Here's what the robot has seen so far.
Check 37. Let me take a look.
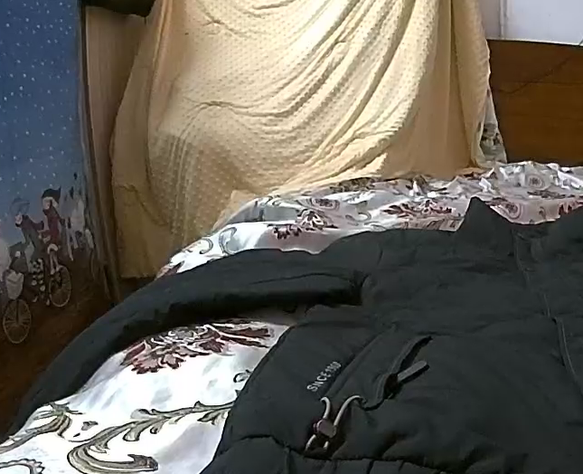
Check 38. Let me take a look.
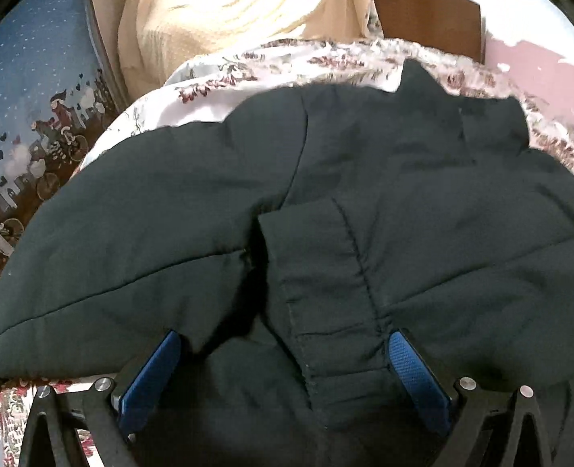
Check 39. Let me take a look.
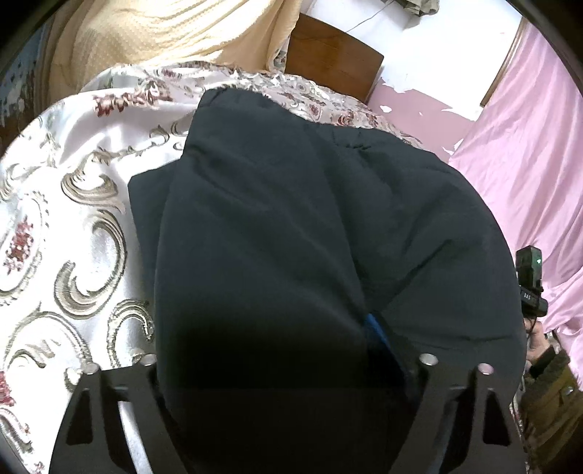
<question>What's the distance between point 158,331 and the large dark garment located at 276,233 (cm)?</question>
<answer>6.9</answer>
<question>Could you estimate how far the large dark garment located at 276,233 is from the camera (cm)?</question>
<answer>10.5</answer>
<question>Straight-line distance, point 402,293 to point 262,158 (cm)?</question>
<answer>11.3</answer>
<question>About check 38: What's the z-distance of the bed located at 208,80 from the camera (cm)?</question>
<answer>33.7</answer>
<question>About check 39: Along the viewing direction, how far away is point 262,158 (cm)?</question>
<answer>12.5</answer>
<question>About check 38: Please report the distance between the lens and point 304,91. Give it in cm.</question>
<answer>23.2</answer>
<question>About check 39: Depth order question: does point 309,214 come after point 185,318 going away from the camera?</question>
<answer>Yes.</answer>
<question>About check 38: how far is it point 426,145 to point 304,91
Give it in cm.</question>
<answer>13.4</answer>
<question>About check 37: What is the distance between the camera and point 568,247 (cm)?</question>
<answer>73.4</answer>
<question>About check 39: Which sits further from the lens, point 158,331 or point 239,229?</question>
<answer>point 239,229</answer>
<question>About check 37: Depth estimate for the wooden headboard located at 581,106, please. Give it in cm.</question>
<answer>185.6</answer>
